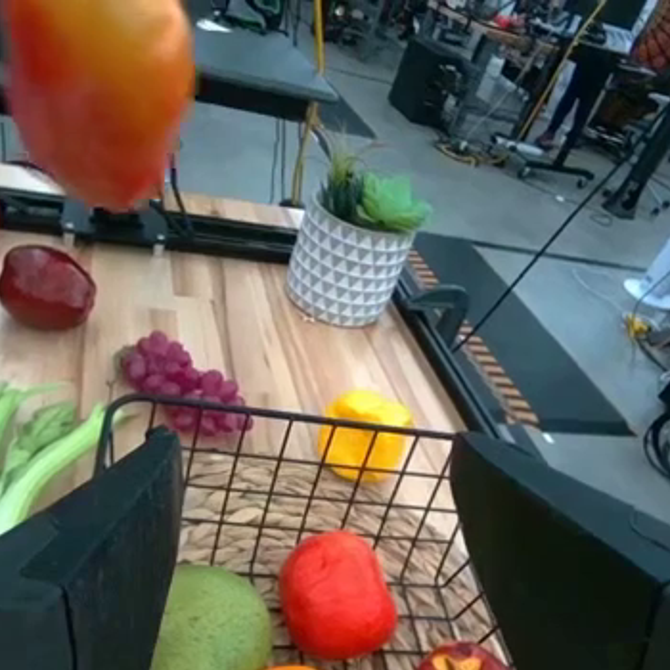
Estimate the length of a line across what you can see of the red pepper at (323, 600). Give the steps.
Real size ≈ 6.7 cm
Edges: (281, 614), (385, 580)
Size in the image = √((385 - 281)² + (614 - 580)²) = 109 px
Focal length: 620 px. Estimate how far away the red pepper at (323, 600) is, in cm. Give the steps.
Depth = focal length × real size / size in the image = 620 × 6.7 / 109 = 38.1 cm
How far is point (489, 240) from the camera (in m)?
3.415
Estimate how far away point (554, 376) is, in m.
2.414
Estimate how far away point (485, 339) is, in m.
2.498
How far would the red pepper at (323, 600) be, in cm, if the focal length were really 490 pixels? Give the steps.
Depth = focal length × real size / size in the image = 490 × 6.7 / 109 = 30.1 cm
